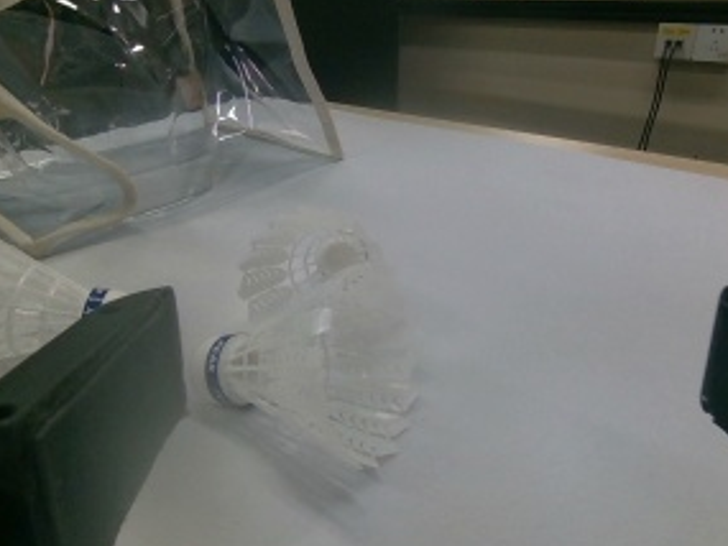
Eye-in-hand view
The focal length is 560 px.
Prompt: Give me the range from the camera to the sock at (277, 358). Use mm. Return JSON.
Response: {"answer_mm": null}

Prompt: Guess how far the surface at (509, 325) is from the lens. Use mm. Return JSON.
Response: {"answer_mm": 245}

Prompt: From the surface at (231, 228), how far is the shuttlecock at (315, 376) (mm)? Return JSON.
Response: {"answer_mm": 218}

